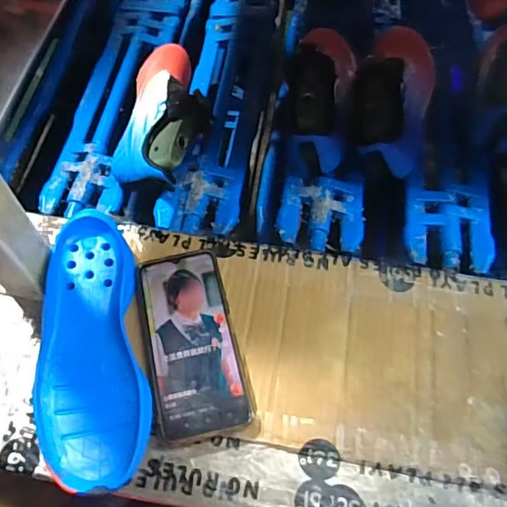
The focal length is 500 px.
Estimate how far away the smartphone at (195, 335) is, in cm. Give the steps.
Opposite edges: (172, 256), (209, 437)
Real size across the view ≈ 16.4 cm
Apparent size = √((209 − 172)² + (437 − 256)²) = 185 px
Distance = focal length × real size / apparent size = 500 × 16.4 / 185 = 44.3 cm
